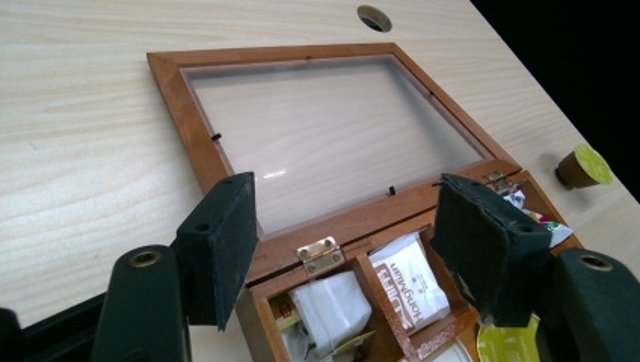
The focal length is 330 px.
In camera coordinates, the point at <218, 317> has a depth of 7.3 centimeters.
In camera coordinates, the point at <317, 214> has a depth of 24.7 centimeters.
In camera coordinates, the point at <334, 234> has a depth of 19.0 centimeters.
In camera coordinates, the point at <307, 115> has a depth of 29.2 centimeters.
